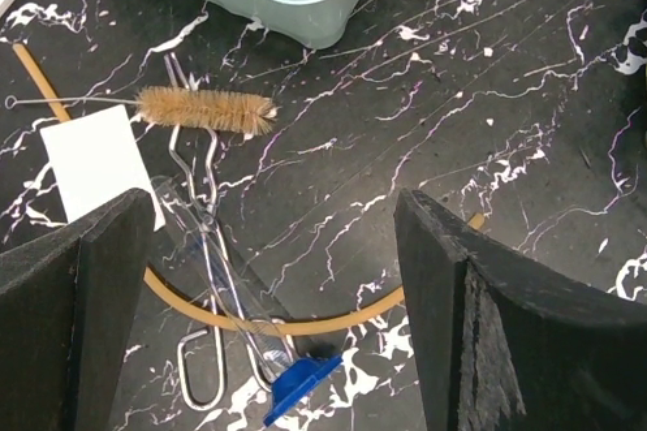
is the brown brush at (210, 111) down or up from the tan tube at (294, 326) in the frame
up
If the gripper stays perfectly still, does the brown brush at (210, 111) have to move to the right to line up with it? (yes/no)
yes
